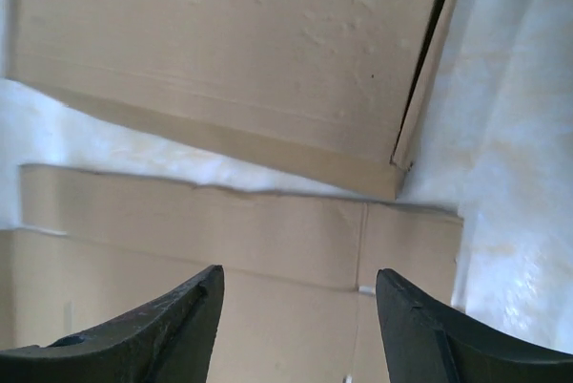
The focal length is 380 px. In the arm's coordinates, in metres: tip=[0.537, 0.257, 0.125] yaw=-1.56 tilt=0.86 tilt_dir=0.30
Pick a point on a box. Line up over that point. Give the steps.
Box: at (306, 85)
Spot straight below the gripper: (346, 249)
Error right in the picture ≈ -0.007 m
Error up in the picture ≈ 0.085 m
Picture right, in the arm's axes = (cos(yaw), sin(yaw)) = (cos(-1.56), sin(-1.56)) = (0.011, -1.000)
Picture up, in the arm's axes = (-sin(yaw), cos(yaw)) = (1.000, 0.011)
Move = error right × picture right + error up × picture up = -0.007 × (0.011, -1.000) + 0.085 × (1.000, 0.011) = (0.085, 0.008) m
Target = tip + move = (0.537, 0.257) + (0.085, 0.008) = (0.622, 0.265) m
Length of the move = √(0.085² + 0.008²) = 0.085 m
Lined up before moving (within 0.02 m)? 0.085 ≥ 0.02, so no
